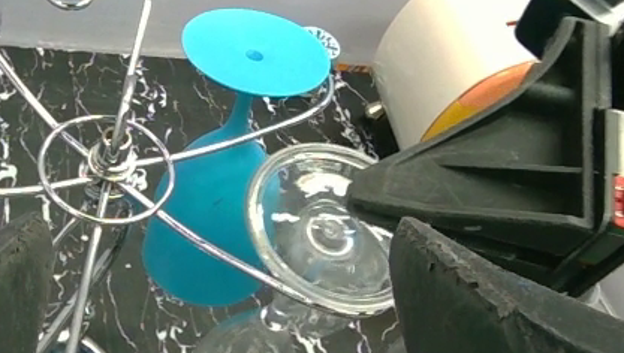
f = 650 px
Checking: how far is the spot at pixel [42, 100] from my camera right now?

Around 663 millimeters.

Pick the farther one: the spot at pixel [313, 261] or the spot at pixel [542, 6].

The spot at pixel [542, 6].

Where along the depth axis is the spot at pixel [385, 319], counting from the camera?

Around 687 millimeters.

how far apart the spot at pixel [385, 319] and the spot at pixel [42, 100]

Around 429 millimeters.

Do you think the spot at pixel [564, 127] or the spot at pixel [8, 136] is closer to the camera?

The spot at pixel [564, 127].

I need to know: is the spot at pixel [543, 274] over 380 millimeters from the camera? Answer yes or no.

No.

